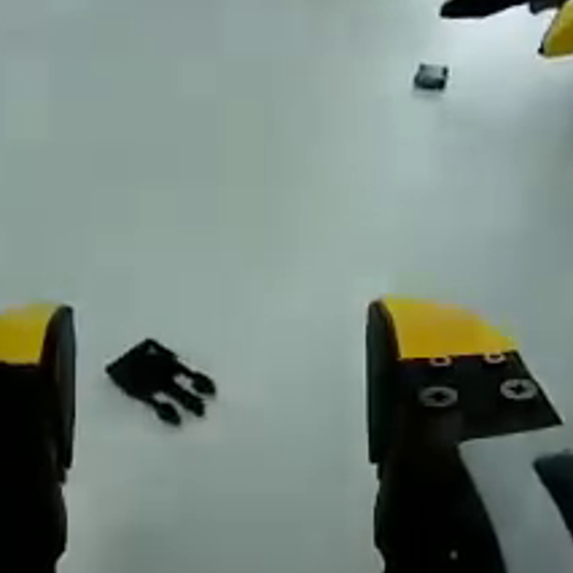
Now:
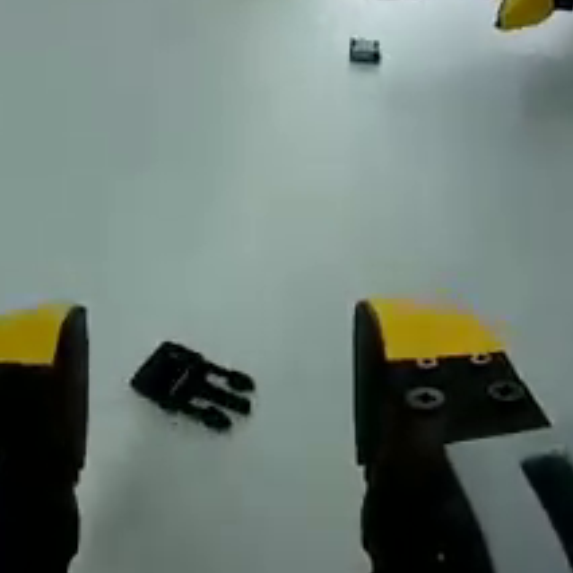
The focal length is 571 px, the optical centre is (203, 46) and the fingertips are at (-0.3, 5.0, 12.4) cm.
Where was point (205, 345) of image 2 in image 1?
[197, 349]
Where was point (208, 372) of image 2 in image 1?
[178, 372]
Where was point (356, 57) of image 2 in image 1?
[422, 83]
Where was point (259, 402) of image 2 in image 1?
[220, 404]
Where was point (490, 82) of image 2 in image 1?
[557, 110]
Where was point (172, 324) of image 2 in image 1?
[174, 328]
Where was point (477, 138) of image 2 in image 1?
[535, 169]
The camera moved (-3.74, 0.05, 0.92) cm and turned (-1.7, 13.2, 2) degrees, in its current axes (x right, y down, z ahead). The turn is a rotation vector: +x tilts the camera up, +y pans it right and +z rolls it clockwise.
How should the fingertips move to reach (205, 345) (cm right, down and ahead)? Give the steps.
In image 1: (197, 349)
Lens distortion: large, but it has little effect on this depth
With the camera's turn undone = (197, 349) rotated by (1.7, -13.2, -2) degrees = (74, 338)
Disparity in x = 74 − 205 = -131 px
Pixels from centre = 74 − 203 = -129 px
Depth = (focal length × move right − pixels from centre × move ahead) / disparity = (571 × (-3.74) − (-129) × 0.92) / (-131) = (-2135.54 − (-118.68)) / (-131) = -2016.86 / (-131) = 15.4 cm
Right of the camera ≈ 0.1 cm
Down from the camera ≈ 8.9 cm
Offset = (right, down, depth) − fingertips = (0.1, 8.9, 15.4) − (-0.3, 5.0, 12.4) = (0.4, 3.9, 3.0) cm
Between the fingers? no
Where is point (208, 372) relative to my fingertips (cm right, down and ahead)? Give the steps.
In image 1: (178, 372)
Lens distortion: large, but it has little effect on this depth
With the camera's turn undone = (178, 372) rotated by (1.7, -13.2, -2) degrees = (56, 364)
Disparity in x = 56 − 208 = -152 px
Pixels from centre = 56 − 203 = -147 px
Depth = (focal length × move right − pixels from centre × move ahead) / disparity = (571 × (-3.74) − (-147) × 0.92) / (-152) = (-2135.54 − (-135.24)) / (-152) = -2000.3 / (-152) = 13.2 cm
Right of the camera ≈ 0.1 cm
Down from the camera ≈ 8.5 cm
Offset = (right, down, depth) − fingertips = (0.1, 8.5, 13.2) − (-0.3, 5.0, 12.4) = (0.4, 3.5, 0.8) cm
Between the fingers? no
